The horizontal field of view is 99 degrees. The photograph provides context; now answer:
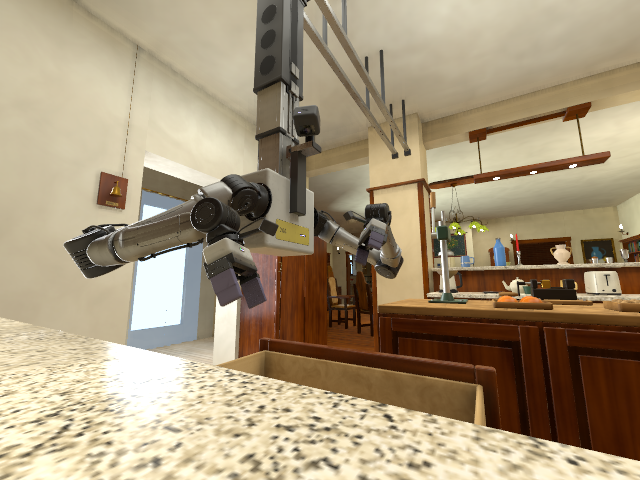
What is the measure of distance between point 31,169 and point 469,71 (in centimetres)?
359.4

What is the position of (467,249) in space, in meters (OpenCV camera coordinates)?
(4.653, 0.300, 8.628)

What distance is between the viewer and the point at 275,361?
633 mm

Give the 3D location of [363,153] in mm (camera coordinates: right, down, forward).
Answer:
(616, -1225, 3872)

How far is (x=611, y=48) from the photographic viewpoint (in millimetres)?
2390

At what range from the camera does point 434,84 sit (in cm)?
282.0

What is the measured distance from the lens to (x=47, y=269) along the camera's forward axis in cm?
174.8

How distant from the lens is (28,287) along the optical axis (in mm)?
1669

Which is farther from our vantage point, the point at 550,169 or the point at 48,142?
the point at 550,169

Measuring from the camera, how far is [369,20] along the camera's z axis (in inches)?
83.93

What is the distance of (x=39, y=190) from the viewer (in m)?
1.75

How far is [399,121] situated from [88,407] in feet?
12.21

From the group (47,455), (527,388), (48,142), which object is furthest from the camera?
(48,142)

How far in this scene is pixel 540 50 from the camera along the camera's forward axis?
7.905 feet

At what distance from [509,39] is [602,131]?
8.666 feet

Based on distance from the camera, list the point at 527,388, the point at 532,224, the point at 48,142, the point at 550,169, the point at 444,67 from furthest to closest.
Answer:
the point at 532,224 > the point at 550,169 > the point at 444,67 > the point at 48,142 > the point at 527,388

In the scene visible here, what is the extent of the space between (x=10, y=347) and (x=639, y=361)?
148.4 centimetres

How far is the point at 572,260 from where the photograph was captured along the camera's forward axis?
299.01 inches

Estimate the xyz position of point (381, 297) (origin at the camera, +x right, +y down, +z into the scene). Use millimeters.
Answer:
(718, 672, 3195)

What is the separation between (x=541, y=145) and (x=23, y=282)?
587.9cm

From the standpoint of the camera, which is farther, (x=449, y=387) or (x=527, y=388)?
(x=527, y=388)

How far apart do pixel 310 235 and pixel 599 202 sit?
929.9 centimetres

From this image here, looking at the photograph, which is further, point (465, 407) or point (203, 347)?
point (203, 347)
